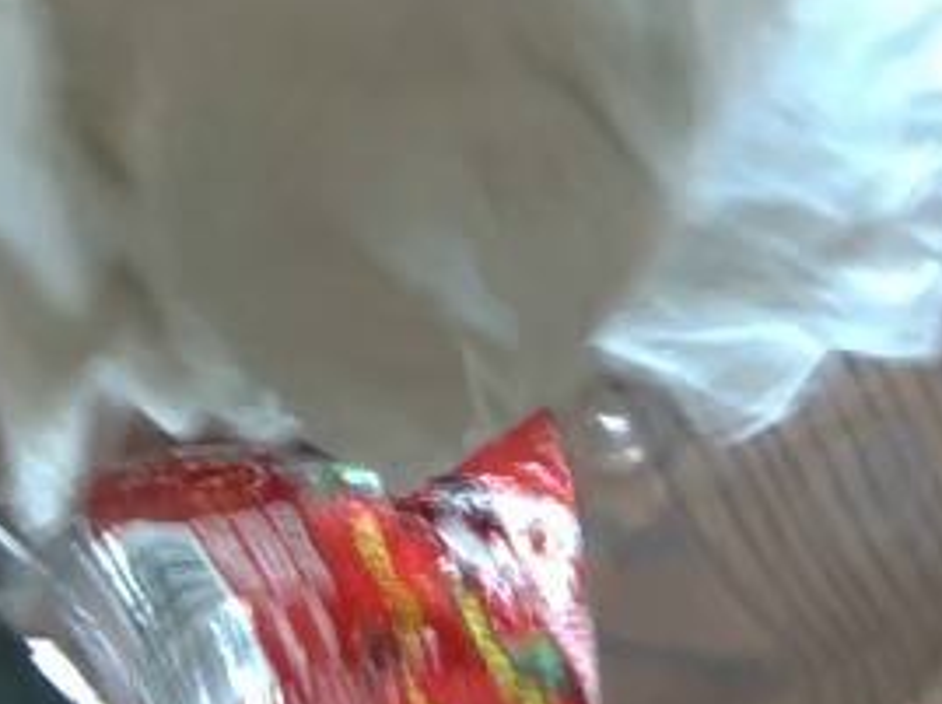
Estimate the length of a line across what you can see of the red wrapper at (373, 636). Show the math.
Real size ≈ 5.9 cm
Edge pixels: (131, 661), (587, 615)
Size in the image = √((587 − 131)² + (661 − 615)²) = 458 px
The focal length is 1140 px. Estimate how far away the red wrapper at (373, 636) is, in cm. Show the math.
Distance from the camera = focal length × real size / size in the image = 1140 × 5.9 / 458 = 14.7 cm
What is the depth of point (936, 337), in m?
0.163
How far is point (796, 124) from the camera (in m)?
0.133
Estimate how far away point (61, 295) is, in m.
0.116
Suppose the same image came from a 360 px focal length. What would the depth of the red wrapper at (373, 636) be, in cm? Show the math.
Distance from the camera = focal length × real size / size in the image = 360 × 5.9 / 458 = 4.6 cm
